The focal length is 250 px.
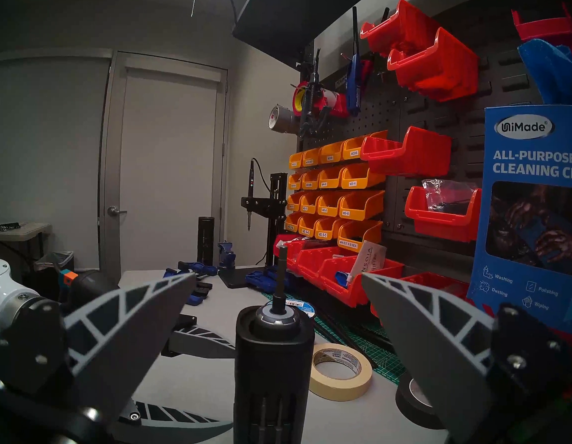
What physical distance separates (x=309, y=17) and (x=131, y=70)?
79.46 inches

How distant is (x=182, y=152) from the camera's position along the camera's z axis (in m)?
2.215

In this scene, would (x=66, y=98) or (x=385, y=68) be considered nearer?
(x=385, y=68)

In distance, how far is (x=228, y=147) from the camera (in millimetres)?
2368

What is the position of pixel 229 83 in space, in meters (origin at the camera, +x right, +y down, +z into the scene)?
(-0.572, -1.399, 2.302)

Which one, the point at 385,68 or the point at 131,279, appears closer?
the point at 385,68

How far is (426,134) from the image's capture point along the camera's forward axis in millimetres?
395

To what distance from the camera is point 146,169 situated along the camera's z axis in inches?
81.89

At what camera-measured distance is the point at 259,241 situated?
5.150 feet

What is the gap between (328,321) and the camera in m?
0.554

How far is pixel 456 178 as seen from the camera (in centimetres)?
44.3

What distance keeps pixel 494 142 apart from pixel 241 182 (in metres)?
1.866

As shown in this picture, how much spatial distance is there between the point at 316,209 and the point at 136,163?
6.545ft

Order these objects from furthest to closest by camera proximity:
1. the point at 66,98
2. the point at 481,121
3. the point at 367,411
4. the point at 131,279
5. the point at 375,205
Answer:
the point at 66,98 > the point at 131,279 > the point at 375,205 > the point at 481,121 > the point at 367,411

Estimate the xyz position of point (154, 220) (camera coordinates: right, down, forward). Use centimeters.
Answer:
(-121.9, -0.4, 216.6)

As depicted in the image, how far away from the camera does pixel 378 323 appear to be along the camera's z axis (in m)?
0.570

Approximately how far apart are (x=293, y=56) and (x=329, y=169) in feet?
1.856

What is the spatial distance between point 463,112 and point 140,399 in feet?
2.388

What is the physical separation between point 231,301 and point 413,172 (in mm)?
535

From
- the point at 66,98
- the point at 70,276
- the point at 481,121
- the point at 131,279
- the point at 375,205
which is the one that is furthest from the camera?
the point at 66,98

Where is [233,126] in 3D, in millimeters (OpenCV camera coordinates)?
(-494, -897, 2205)

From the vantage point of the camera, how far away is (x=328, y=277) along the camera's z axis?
541 mm

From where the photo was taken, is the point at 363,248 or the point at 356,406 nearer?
the point at 356,406
